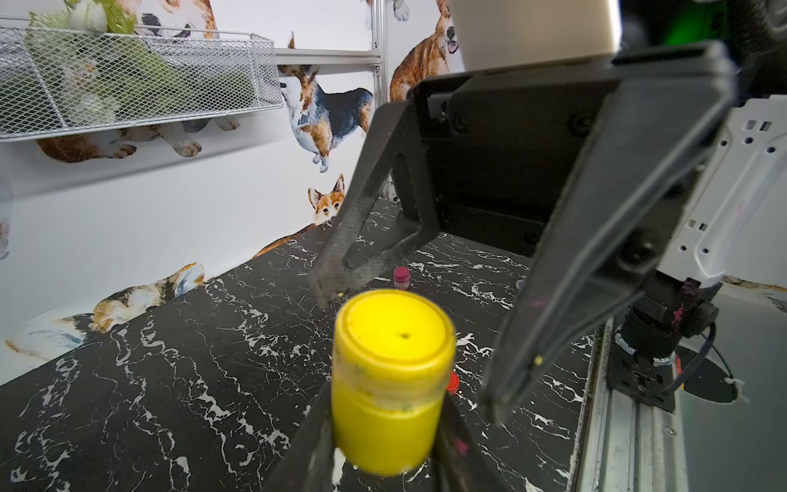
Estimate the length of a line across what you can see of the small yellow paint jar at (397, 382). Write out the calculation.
True span ≈ 2.8 cm
Edge pixels: (332, 377), (445, 387)
Span in the image = √((445 - 332)² + (387 - 377)²) = 113 px
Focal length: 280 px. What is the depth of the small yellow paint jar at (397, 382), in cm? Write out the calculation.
Distance = focal length · true span / span in the image = 280 · 2.8 / 113 = 6.9 cm
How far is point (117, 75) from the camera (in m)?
0.375
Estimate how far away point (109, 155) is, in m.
0.483
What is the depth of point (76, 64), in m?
0.345
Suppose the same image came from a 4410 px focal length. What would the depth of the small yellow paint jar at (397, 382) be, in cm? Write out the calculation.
Distance = focal length · true span / span in the image = 4410 · 2.8 / 113 = 109.3 cm
